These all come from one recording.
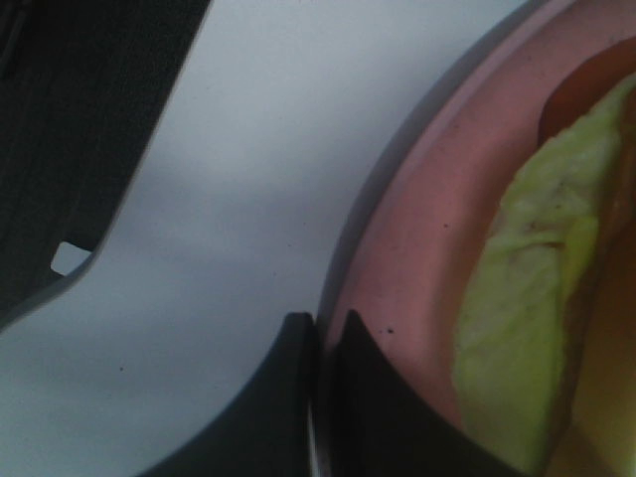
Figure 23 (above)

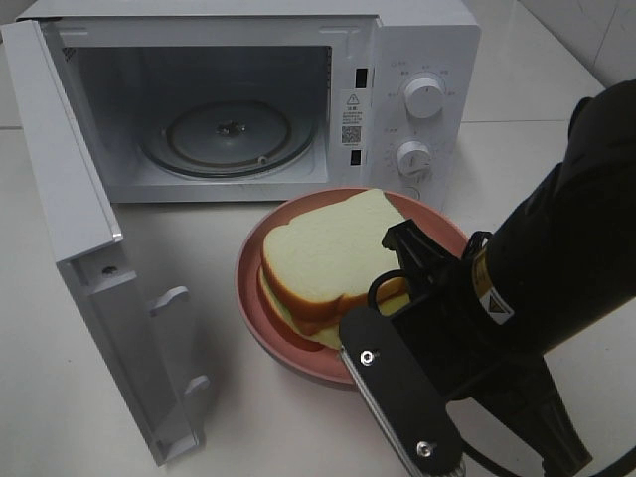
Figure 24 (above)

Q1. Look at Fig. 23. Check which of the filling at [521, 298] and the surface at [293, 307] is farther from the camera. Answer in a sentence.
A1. My answer is the surface at [293, 307].

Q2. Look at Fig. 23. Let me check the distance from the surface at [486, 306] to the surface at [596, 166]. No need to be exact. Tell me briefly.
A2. Best guess: 4 centimeters.

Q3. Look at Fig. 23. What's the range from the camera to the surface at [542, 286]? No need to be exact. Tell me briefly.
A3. About 13 centimeters.

